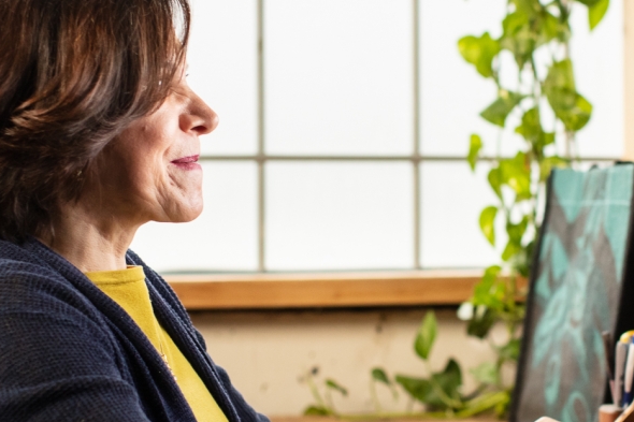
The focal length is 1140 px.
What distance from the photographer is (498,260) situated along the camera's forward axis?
2512 millimetres

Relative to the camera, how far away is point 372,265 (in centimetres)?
255

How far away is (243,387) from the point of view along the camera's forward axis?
7.72ft

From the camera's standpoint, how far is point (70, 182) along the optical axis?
4.04 ft

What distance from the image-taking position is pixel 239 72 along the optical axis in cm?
252

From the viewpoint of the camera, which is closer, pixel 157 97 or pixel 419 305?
pixel 157 97

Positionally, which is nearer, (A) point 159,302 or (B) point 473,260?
(A) point 159,302

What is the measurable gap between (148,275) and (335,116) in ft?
3.80

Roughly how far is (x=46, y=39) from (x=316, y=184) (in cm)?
139

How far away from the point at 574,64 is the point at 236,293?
93 centimetres

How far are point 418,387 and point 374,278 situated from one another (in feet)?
0.81

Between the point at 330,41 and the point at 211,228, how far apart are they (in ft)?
1.60

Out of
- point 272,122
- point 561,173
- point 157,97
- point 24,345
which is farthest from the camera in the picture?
point 272,122

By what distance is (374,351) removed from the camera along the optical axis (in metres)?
2.39

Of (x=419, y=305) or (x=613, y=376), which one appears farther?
(x=419, y=305)

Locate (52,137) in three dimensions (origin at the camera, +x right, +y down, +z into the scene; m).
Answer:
(-0.26, -0.07, 1.16)

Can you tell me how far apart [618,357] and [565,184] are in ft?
1.87

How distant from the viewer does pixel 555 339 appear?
198 centimetres

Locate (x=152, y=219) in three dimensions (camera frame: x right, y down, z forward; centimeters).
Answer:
(-19, 1, 132)

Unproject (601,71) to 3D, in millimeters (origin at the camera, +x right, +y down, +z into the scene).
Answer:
(645, -318, 2561)

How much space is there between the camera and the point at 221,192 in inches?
99.1

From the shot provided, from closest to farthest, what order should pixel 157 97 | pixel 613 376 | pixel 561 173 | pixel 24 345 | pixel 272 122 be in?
pixel 24 345
pixel 157 97
pixel 613 376
pixel 561 173
pixel 272 122

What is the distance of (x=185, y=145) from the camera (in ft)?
4.41
